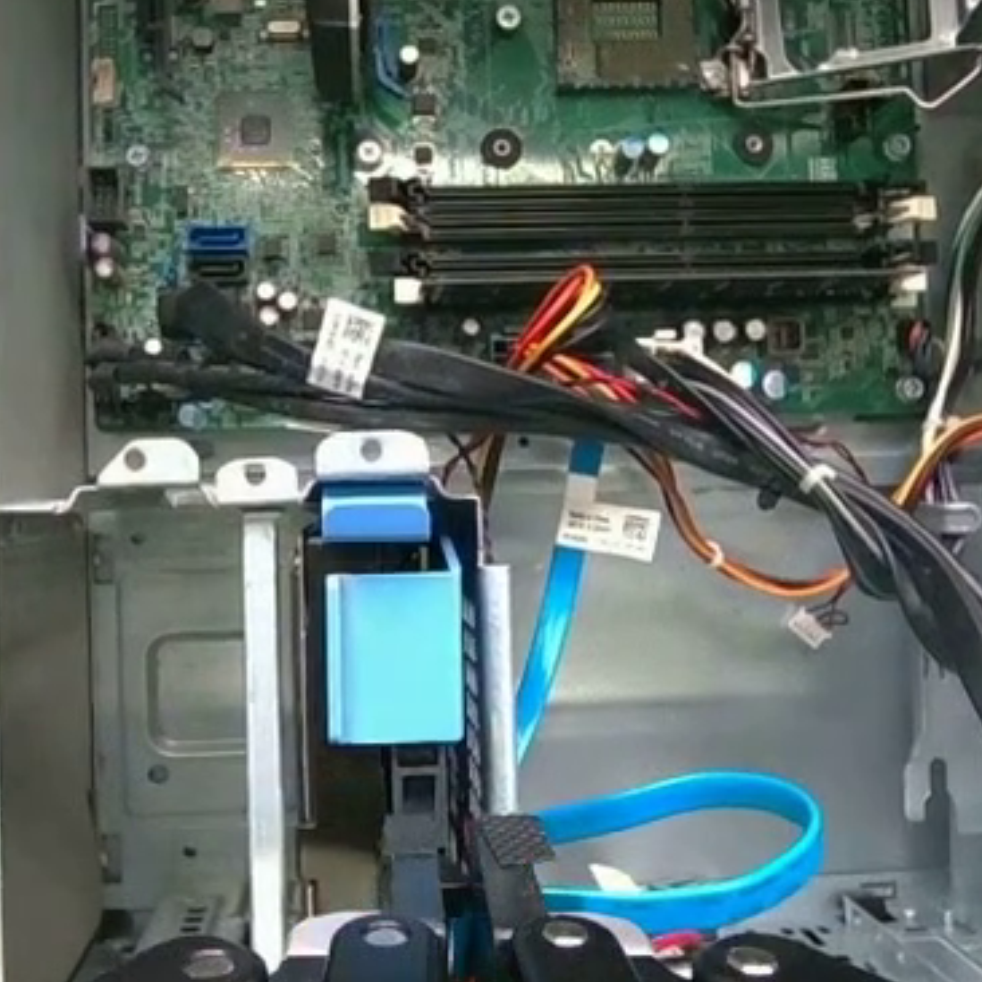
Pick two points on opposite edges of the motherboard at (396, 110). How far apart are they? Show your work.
Actual size: about 24.1 cm
Endpoints: (87, 110), (913, 110)
Size in the image = 913 - 87 = 826 px
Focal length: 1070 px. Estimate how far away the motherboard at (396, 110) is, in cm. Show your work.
Distance = focal length * actual size / size in the image = 1070 * 24.1 / 826 = 31.2 cm
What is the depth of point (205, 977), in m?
0.103
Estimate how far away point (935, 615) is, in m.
0.230
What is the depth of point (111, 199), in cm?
29.9
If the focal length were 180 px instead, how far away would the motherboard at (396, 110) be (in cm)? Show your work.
Distance = focal length * actual size / size in the image = 180 * 24.1 / 826 = 5.3 cm
